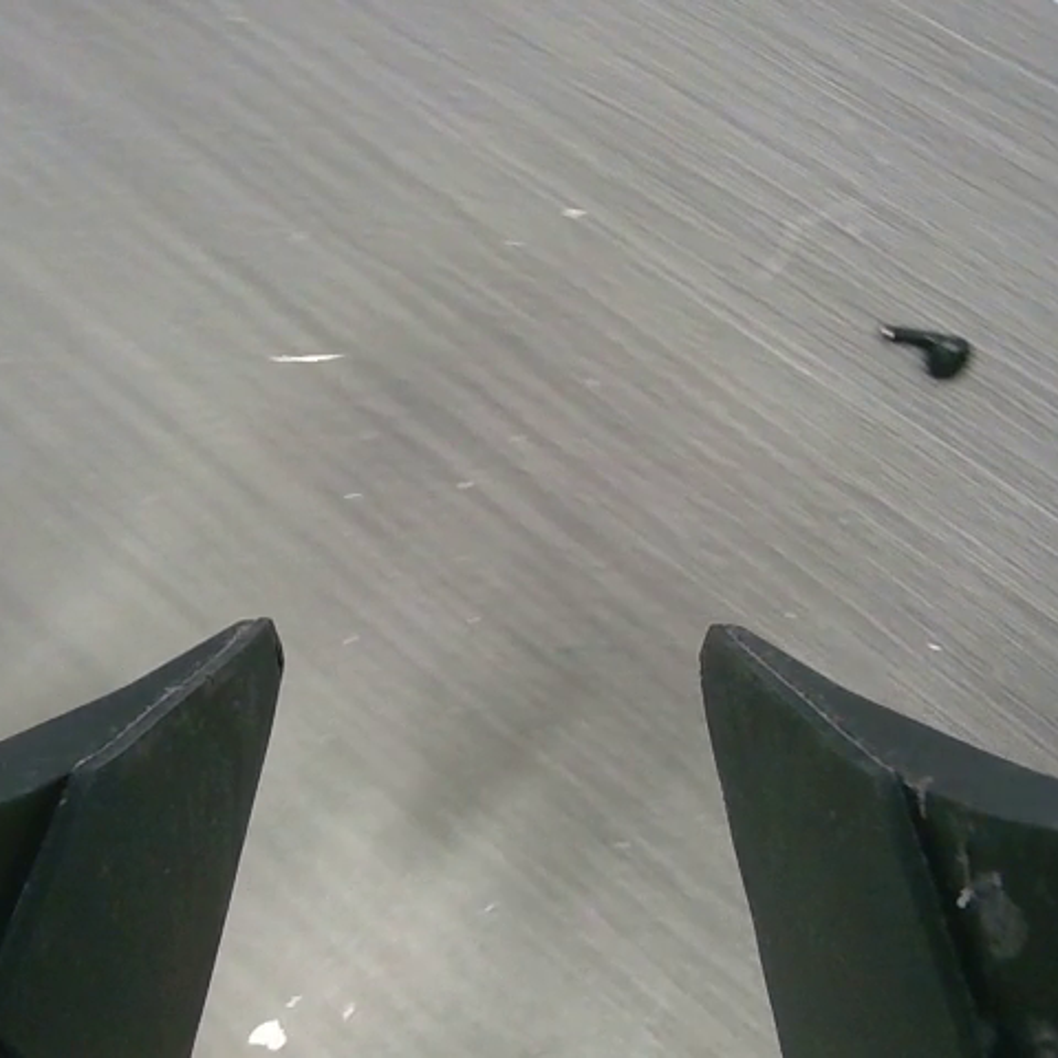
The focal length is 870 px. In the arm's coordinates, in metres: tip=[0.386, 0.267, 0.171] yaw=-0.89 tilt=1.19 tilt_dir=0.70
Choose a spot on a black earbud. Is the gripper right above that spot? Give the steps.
Black earbud: at (944, 351)
Spot straight below the gripper: (509, 730)
Offset right in the picture: about 0.162 m
Offset up in the picture: about 0.136 m
Picture right, in the arm's axes = (cos(yaw), sin(yaw)) = (cos(-0.89), sin(-0.89)) = (0.629, -0.777)
Picture up, in the arm's axes = (-sin(yaw), cos(yaw)) = (0.777, 0.629)
Move = offset right * picture right + offset up * picture up = 0.162 * (0.629, -0.777) + 0.136 * (0.777, 0.629) = (0.208, -0.040) m
Goal = tip + move = (0.386, 0.267) + (0.208, -0.040) = (0.594, 0.227) m
Distance to move = sqrt(0.208^2 + (-0.040)^2) = 0.212 m
Lined up (within 0.02 m)? 0.212 >= 0.02, so no
